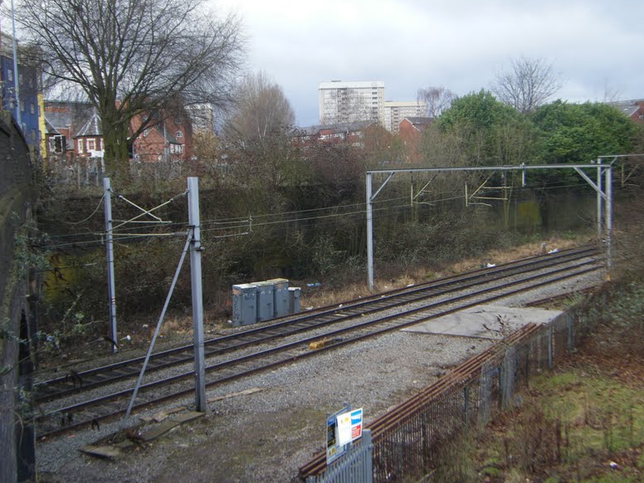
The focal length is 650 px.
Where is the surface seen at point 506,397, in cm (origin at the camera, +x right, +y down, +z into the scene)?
(326, 276, 1149)

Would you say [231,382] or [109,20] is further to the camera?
[109,20]

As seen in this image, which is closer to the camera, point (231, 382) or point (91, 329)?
point (231, 382)

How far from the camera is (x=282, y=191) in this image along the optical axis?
27.9 m

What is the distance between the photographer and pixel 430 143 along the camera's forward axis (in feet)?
121

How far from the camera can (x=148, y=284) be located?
21680mm

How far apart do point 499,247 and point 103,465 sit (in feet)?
98.6

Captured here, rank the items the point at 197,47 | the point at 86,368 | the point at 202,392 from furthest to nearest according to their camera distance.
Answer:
the point at 197,47 → the point at 86,368 → the point at 202,392

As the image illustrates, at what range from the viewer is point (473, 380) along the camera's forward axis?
1024cm

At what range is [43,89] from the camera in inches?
981

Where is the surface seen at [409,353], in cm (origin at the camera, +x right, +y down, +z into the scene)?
(213, 273, 1581)

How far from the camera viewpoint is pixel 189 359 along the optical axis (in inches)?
608

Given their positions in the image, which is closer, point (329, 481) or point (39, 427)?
point (329, 481)

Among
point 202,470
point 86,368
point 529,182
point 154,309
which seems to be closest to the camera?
point 202,470

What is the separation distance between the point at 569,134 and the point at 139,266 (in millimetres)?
32862

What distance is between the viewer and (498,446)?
940cm

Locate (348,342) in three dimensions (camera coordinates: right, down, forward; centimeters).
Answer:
(67, 258, 1665)

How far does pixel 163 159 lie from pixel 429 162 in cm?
1545

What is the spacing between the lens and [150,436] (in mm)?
10878

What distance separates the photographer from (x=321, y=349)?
16.0 metres

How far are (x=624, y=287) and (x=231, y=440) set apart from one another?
12595 mm

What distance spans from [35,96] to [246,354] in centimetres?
1254

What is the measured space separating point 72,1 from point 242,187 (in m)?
9.34
